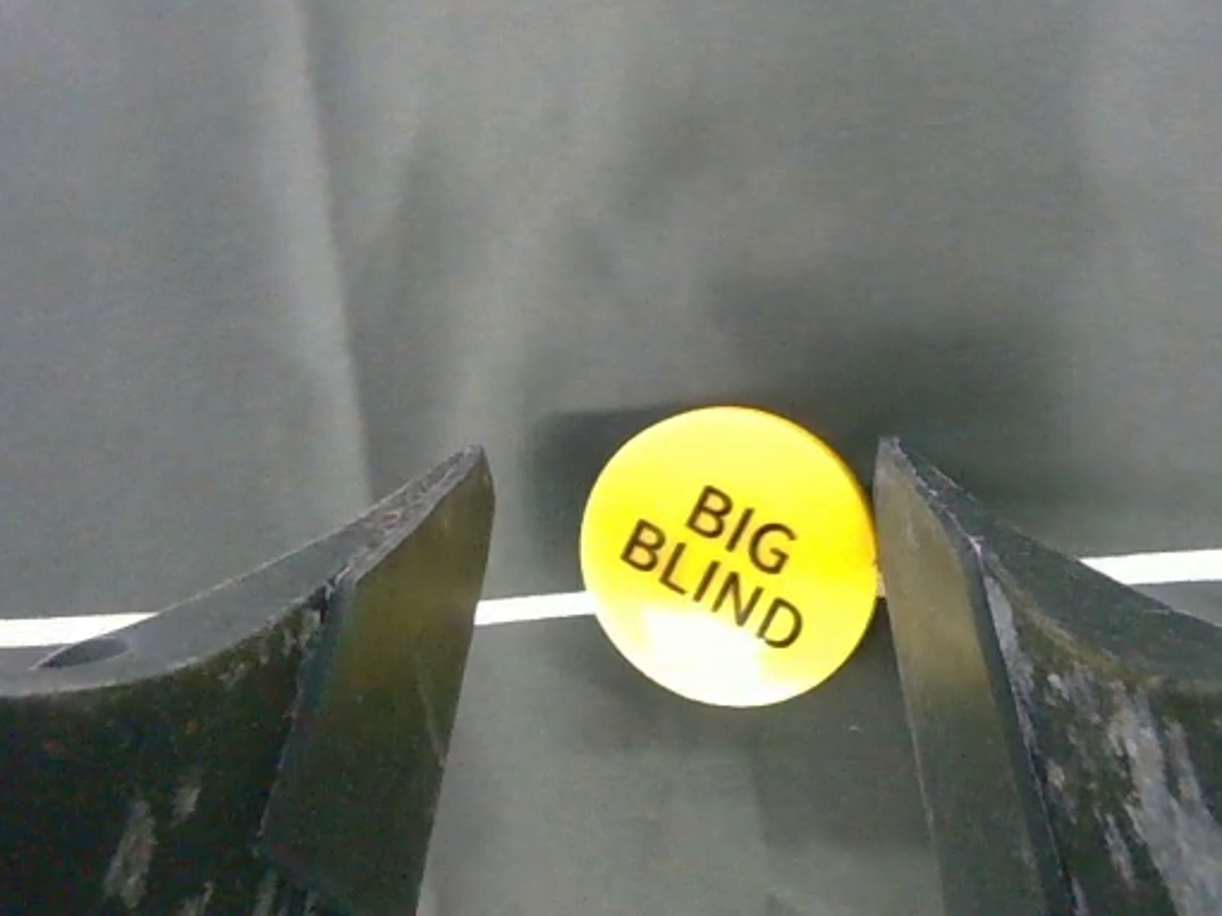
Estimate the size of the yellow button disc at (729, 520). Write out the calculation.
Physical span ≈ 4.6 cm
Edge pixels: (729, 407), (729, 704)
Span in pixels = 704 - 407 = 297 px
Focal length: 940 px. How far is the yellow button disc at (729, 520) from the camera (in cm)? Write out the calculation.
Distance from the camera = focal length × physical span / span in pixels = 940 × 4.6 / 297 = 14.6 cm
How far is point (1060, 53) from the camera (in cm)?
14.2
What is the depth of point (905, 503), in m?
0.127
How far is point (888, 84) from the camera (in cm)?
14.8
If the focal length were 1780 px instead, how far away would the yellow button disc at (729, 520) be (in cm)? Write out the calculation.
Distance from the camera = focal length × physical span / span in pixels = 1780 × 4.6 / 297 = 27.6 cm
